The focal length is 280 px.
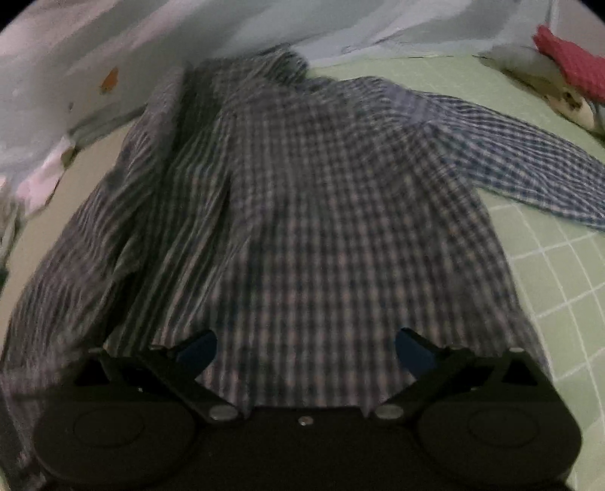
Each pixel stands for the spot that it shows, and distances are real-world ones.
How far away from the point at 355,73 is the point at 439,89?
0.429 ft

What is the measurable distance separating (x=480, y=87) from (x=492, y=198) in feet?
0.826

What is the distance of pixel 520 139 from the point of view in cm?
23.0

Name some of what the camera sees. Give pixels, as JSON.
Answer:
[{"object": "red cloth", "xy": [571, 64]}, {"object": "single checked shirt", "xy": [321, 212]}]

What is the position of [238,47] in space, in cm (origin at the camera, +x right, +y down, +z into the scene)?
(-11.5, -35.2, 35.3)

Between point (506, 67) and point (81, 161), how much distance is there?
0.873 metres

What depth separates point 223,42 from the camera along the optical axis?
1.107ft

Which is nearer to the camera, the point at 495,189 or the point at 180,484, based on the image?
the point at 180,484

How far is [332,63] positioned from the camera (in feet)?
1.271

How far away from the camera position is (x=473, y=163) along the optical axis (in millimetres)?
214

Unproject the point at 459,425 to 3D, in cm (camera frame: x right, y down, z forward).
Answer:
(3.2, 3.5, 4.5)

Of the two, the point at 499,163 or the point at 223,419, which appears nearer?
the point at 223,419

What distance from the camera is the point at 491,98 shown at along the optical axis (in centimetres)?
28.5

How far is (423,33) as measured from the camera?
35.1 centimetres

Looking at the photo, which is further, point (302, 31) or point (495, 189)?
point (302, 31)

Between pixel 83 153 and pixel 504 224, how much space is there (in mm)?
758

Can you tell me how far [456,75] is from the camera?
0.326m

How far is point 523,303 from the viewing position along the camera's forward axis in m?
0.152
